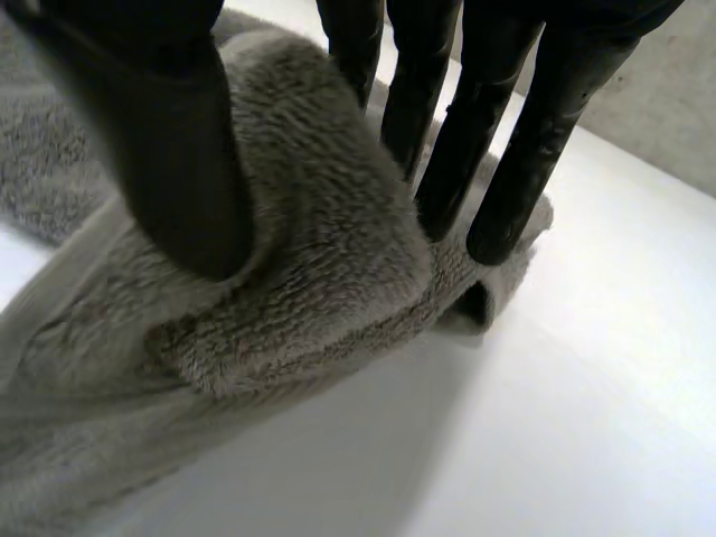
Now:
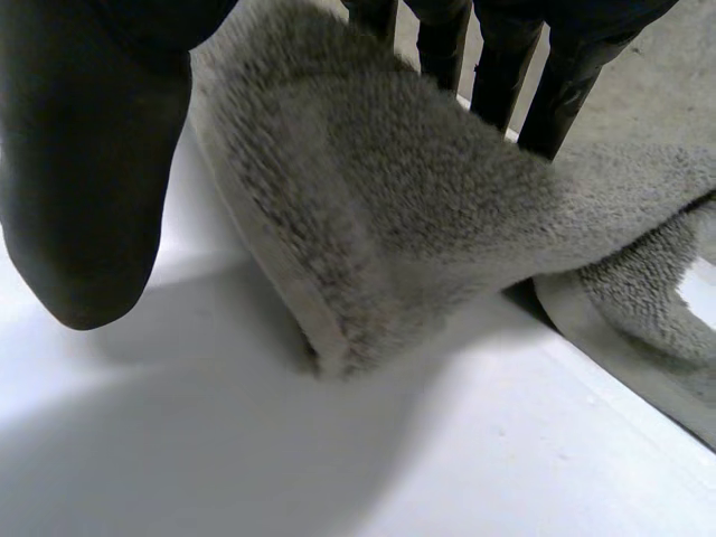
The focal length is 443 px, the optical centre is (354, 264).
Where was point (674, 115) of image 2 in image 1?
[655, 48]
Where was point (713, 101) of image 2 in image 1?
[693, 29]
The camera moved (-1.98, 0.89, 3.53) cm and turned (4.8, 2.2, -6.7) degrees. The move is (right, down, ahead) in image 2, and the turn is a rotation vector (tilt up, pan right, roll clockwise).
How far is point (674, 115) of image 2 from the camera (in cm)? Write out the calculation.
Match in image 1: (655, 48)
Lens distortion: small
With the camera's turn undone = (655, 48) rotated by (-4.8, -2.2, 6.7) degrees = (641, 130)
Parallax in x = 641 - 674 = -33 px
Pixels from centre = 641 - 354 = 287 px
Depth = (focal length · move right - pixels from centre · move ahead) / parallax = (443 · (-1.98) - 287 · 3.53) / (-33) = (-877.14 - 1013.11) / (-33) = -1890.25 / (-33) = 57.3 cm
